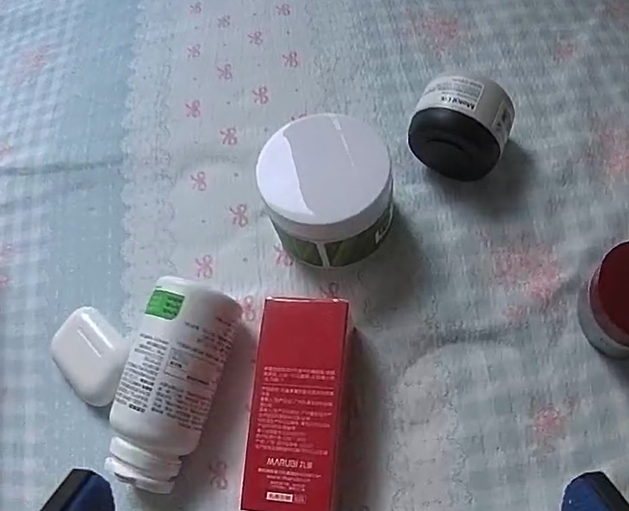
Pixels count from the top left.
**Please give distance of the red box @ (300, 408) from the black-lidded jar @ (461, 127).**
roughly 16.3 cm

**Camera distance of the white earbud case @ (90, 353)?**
I'd estimate 28.3 cm.

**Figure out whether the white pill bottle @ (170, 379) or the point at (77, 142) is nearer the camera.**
The white pill bottle @ (170, 379) is closer to the camera.

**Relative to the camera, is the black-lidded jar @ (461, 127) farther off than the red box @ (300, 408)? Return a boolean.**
true

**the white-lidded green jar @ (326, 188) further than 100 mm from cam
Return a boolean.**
true

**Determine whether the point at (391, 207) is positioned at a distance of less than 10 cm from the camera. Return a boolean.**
false

